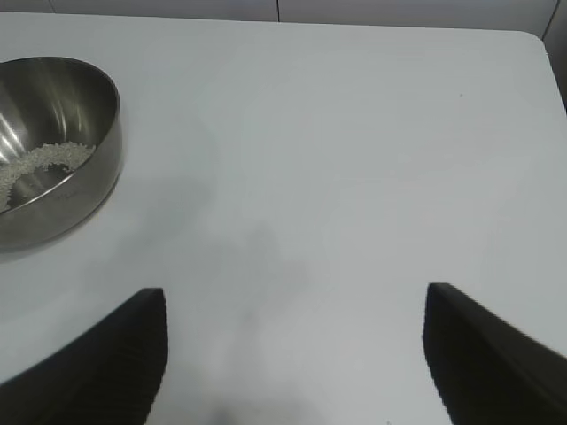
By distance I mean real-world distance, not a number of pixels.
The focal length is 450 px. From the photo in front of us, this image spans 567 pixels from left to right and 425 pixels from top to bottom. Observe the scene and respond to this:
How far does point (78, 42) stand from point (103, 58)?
0.06m

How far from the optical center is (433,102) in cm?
50.7

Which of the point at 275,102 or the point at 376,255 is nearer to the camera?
the point at 376,255

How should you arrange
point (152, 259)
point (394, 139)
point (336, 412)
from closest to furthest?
point (336, 412), point (152, 259), point (394, 139)

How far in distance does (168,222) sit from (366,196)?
17.9 cm

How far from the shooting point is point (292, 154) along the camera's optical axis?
454 millimetres

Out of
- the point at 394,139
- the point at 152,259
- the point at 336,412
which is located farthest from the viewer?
the point at 394,139

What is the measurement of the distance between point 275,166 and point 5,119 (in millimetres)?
259

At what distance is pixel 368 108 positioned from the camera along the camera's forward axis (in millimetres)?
502

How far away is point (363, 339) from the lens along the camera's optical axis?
325 mm

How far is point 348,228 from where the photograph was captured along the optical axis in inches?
15.41

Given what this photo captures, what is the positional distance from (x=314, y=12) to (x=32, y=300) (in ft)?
1.70

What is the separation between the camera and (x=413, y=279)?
1.176ft

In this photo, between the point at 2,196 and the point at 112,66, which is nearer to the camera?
the point at 2,196

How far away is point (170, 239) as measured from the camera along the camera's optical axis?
38.5 centimetres

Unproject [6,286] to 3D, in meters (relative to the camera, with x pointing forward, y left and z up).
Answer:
(0.355, 0.216, -0.065)

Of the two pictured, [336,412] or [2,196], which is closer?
[336,412]

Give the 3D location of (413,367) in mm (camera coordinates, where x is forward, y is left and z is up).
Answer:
(312, -86, -113)

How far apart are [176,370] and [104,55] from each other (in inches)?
16.86

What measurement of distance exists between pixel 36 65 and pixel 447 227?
40.2 centimetres

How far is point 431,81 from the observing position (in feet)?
1.75

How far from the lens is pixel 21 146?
44.3 centimetres

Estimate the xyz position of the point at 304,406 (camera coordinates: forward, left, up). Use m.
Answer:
(0.295, -0.012, -0.132)
